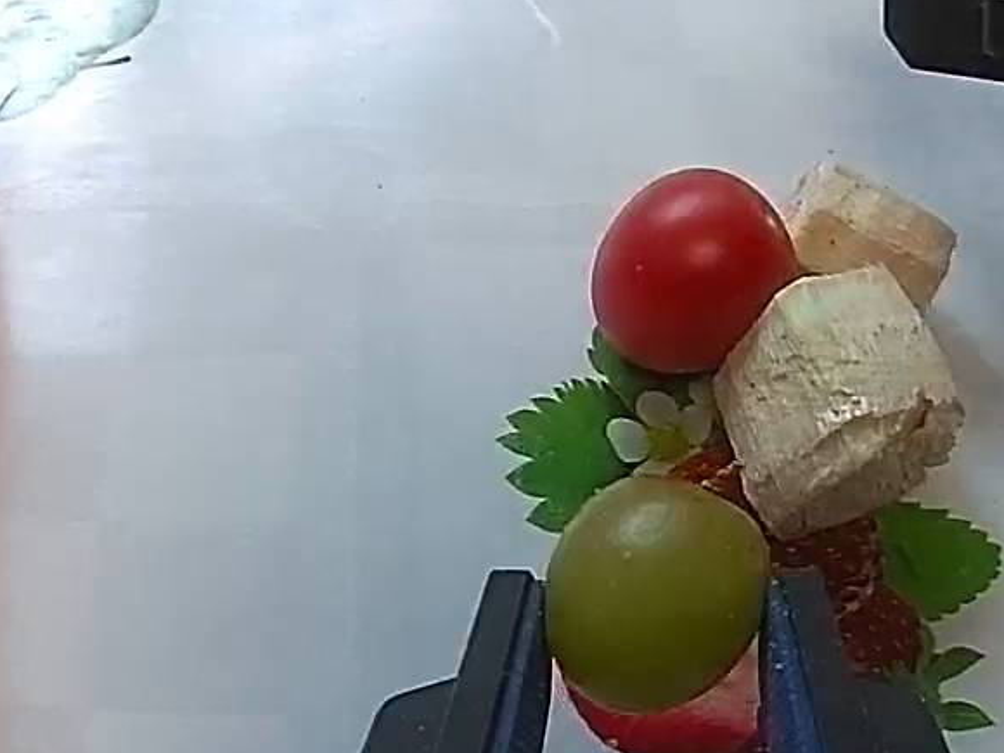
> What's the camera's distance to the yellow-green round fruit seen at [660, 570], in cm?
11.2
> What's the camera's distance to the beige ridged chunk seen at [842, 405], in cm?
14.2
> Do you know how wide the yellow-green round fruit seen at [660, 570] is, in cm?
2.4
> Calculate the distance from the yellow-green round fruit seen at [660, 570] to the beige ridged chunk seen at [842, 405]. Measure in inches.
1.7
